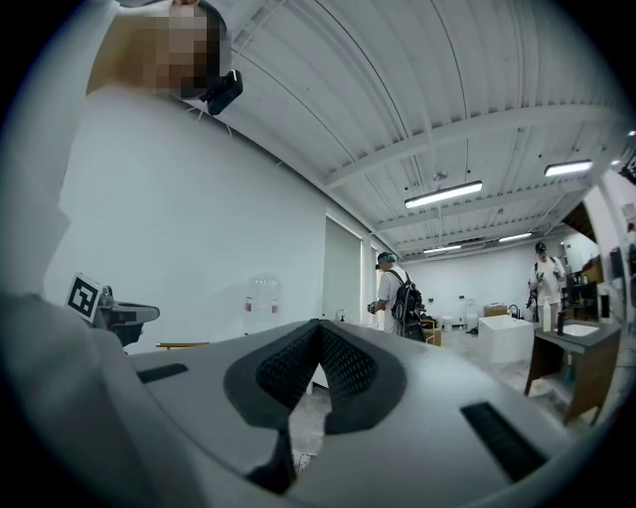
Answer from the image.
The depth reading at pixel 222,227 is 3.8 feet.
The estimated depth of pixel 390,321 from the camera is 4.7 feet.
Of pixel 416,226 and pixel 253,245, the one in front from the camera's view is pixel 253,245.
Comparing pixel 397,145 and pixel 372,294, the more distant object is pixel 372,294.
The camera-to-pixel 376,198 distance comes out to 8.9 feet.
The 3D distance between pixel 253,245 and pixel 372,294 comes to 10.1 feet.
